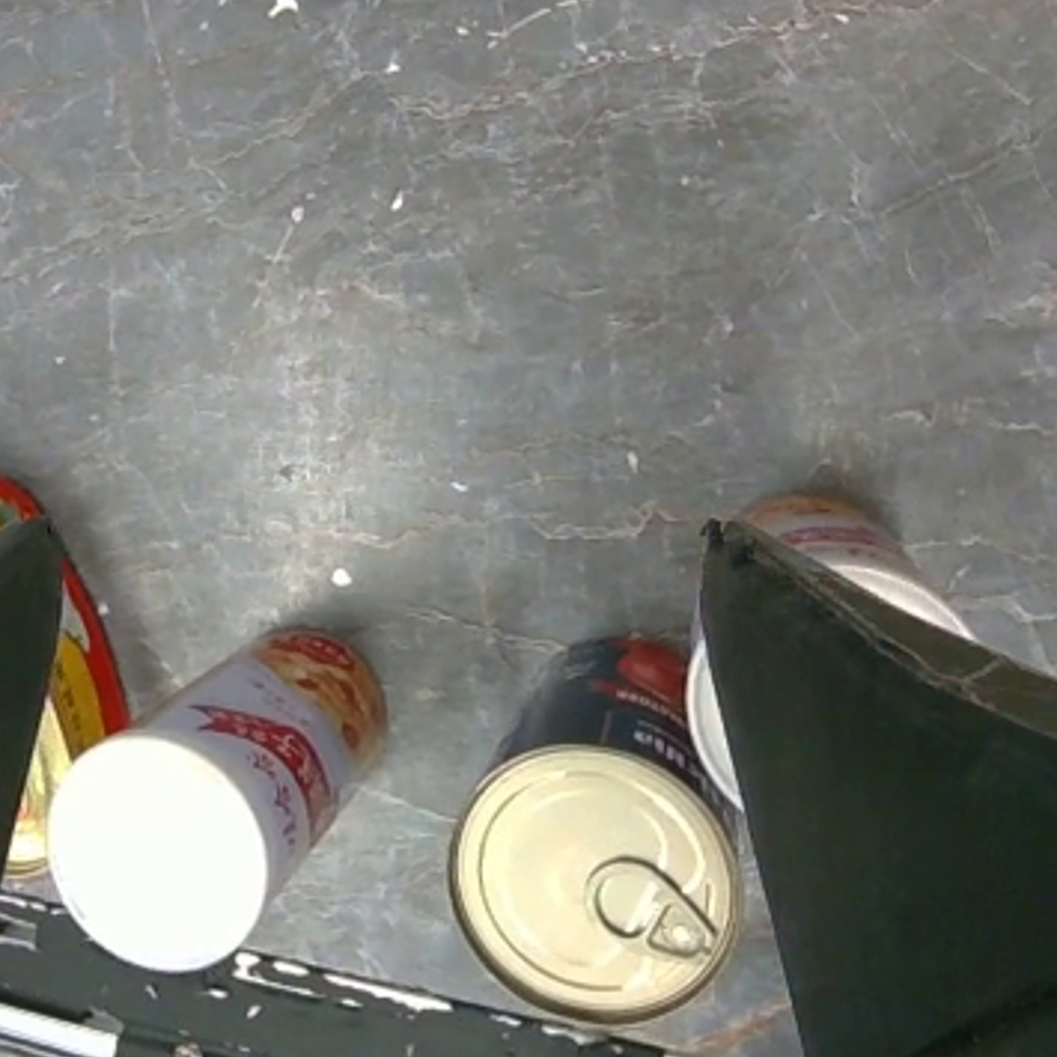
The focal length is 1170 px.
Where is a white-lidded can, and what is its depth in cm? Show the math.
Pixel: (189, 814)
Opposite edges: (132, 728), (304, 855)
Size in pixels = √((304 - 132)² + (855 - 728)²) = 214 px
Physical size ≈ 6.1 cm
Distance from the camera = focal length × physical size / size in pixels = 1170 × 6.1 / 214 = 33.4 cm
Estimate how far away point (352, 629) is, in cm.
42.0
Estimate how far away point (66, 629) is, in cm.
43.0
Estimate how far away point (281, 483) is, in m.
0.423
